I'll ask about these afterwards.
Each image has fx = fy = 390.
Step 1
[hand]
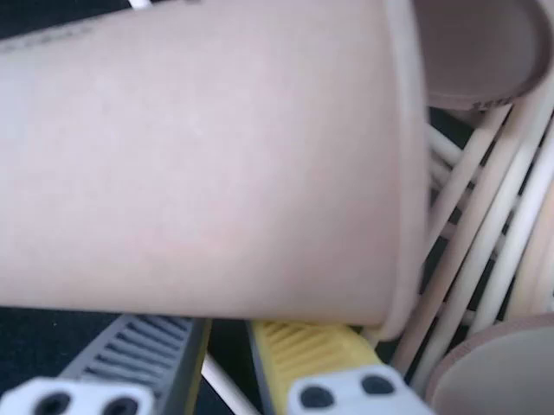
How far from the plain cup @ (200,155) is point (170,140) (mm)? 6
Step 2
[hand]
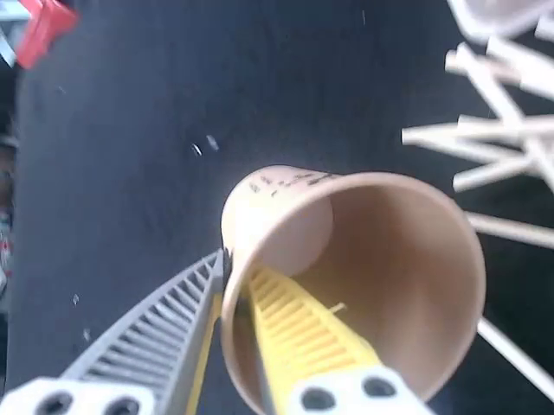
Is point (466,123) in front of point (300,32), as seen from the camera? yes
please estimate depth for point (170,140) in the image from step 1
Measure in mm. 69
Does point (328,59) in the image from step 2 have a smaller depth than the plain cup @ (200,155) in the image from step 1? no
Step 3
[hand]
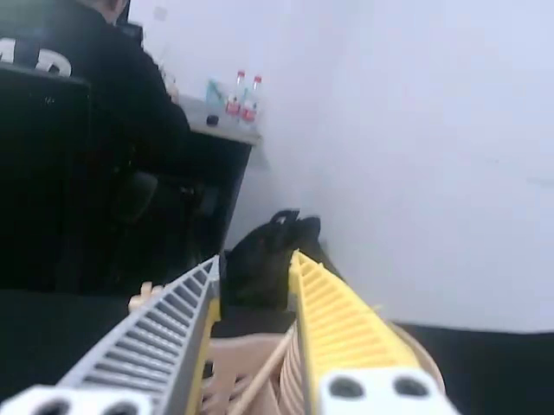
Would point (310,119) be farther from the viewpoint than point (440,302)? yes
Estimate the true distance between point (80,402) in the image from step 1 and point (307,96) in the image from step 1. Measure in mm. 65
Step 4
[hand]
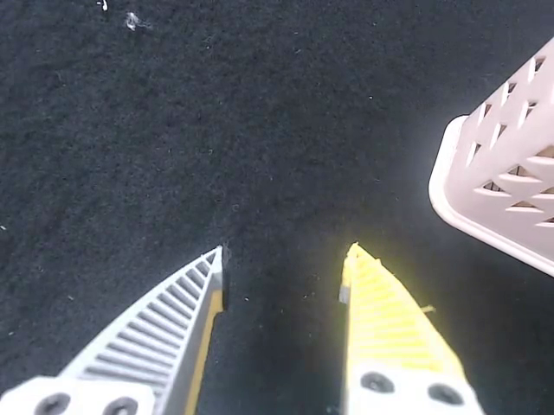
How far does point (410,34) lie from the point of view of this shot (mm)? 246
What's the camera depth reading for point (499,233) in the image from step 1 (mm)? 135
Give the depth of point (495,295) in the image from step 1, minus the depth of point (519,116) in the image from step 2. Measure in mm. -65
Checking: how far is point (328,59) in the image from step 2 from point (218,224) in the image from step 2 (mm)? 145
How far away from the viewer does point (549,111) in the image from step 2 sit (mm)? 191
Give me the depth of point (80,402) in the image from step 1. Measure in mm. 68
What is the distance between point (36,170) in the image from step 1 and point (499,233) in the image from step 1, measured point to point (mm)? 138
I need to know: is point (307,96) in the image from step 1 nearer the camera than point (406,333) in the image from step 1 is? yes
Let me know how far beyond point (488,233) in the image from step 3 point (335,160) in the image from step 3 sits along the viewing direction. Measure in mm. 542
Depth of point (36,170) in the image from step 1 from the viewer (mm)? 74
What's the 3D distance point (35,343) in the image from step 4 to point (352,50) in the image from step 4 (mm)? 213
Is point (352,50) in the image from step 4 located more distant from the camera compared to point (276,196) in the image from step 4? yes
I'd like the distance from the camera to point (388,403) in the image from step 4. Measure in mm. 72
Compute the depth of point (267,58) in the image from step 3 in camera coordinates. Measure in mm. 1795
